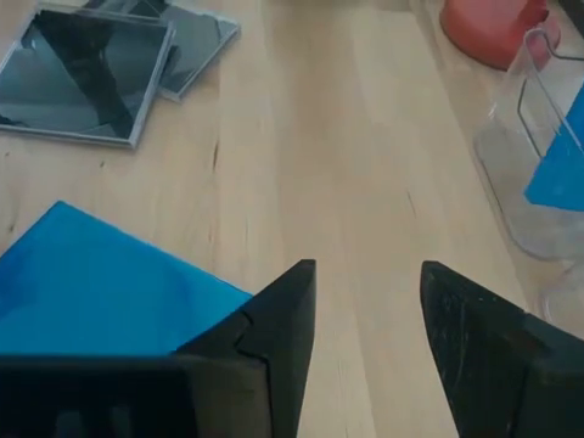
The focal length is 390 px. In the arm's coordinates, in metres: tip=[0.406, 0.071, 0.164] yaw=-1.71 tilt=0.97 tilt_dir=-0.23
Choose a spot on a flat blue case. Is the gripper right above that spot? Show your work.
Flat blue case: pixel (77, 286)
Where the gripper would land: (311, 399)
Error right in the image: about -0.158 m
Error up in the image: about 0.062 m
Image right, in the arm's axes = (cos(yaw), sin(yaw)) = (cos(-1.71), sin(-1.71)) = (-0.139, -0.990)
Image up, in the arm's axes = (-sin(yaw), cos(yaw)) = (0.990, -0.139)
Move = error right * image right + error up * image up = -0.158 * (-0.139, -0.990) + 0.062 * (0.990, -0.139) = (0.083, 0.148) m
Goal = tip + move = (0.406, 0.071) + (0.083, 0.148) = (0.489, 0.219) m
Length of the move = sqrt(0.083^2 + 0.148^2) = 0.170 m
Lined up (within 0.02 m)? 0.170 >= 0.02, so no
